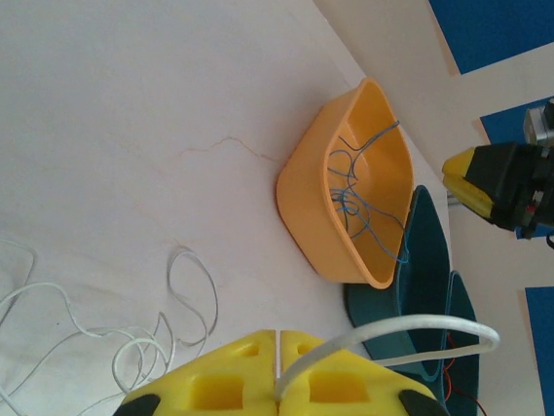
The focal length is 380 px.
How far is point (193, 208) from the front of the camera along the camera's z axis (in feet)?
0.941

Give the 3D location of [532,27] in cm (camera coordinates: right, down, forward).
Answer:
(36.2, -25.6, 54.2)

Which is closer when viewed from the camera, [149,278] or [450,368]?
[149,278]

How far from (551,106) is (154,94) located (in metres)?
0.375

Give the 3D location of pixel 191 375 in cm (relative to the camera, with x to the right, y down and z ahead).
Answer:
(-1.6, 3.1, 6.9)

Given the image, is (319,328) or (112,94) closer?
(112,94)

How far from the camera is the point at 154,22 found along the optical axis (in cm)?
28.9

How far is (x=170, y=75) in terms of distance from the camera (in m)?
0.293

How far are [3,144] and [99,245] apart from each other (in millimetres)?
72

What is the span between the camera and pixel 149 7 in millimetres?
288

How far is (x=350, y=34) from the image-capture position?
1.909 ft

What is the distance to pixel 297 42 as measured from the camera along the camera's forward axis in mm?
465

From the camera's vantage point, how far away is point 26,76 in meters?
0.208

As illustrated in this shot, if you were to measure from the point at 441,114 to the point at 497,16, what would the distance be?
0.684 ft

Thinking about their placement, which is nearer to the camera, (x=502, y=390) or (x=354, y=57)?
(x=354, y=57)

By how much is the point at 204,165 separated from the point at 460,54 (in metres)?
0.494

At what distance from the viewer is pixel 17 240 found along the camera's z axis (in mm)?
190

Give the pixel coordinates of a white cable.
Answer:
(419, 324)
